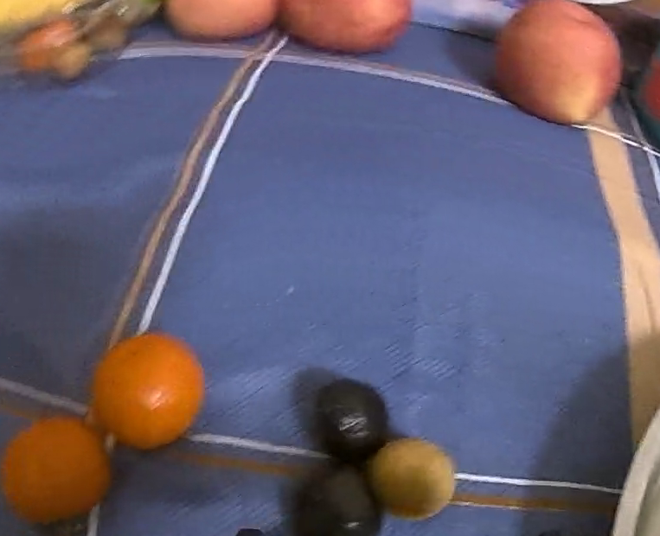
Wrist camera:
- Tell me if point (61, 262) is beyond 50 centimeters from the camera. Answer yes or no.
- no
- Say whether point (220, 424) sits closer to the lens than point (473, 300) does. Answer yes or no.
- yes
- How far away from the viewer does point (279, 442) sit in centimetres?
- 16.6 centimeters
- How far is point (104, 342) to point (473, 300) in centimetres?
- 14.3 centimeters
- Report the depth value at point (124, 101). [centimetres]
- 27.2 centimeters
